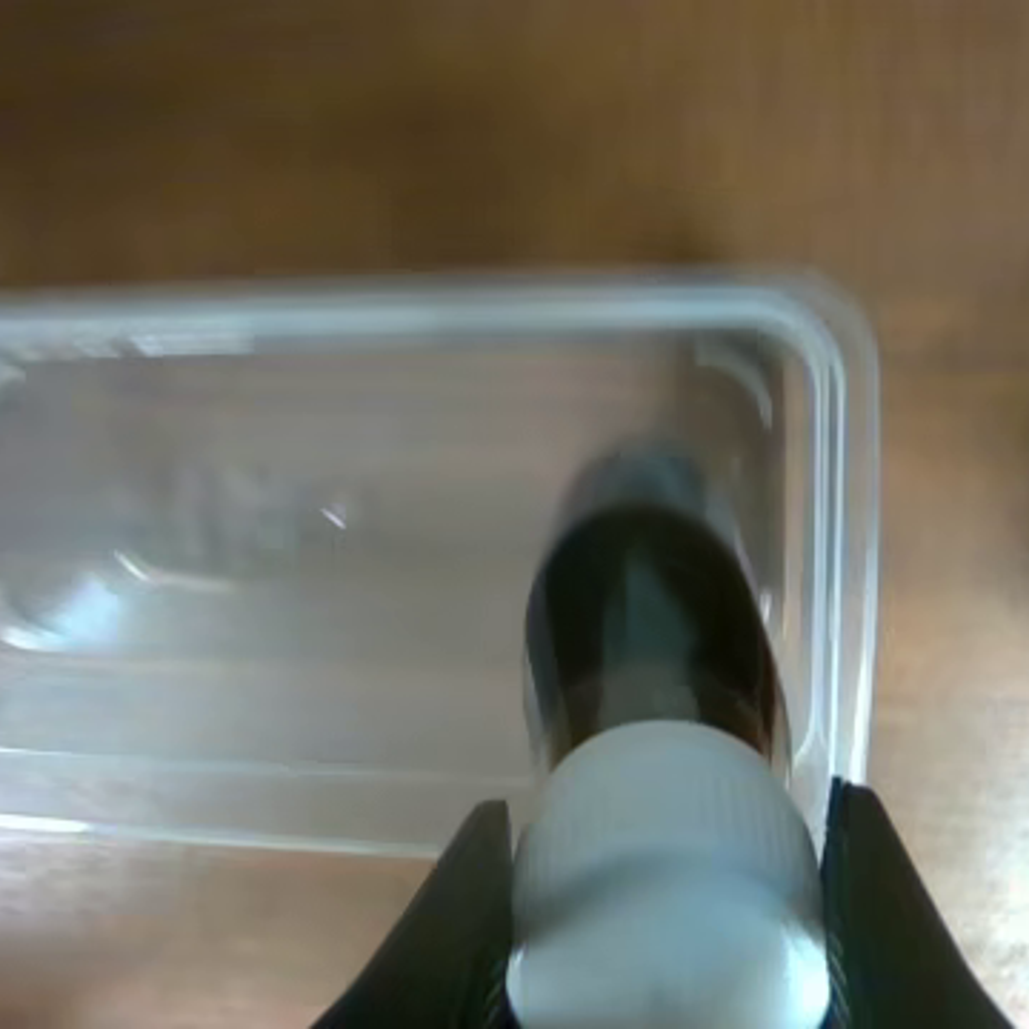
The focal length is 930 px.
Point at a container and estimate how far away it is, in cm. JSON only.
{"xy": [127, 530], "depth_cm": 32.6}
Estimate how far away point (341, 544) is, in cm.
31.5
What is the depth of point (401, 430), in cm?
30.4
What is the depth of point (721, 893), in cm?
7.5
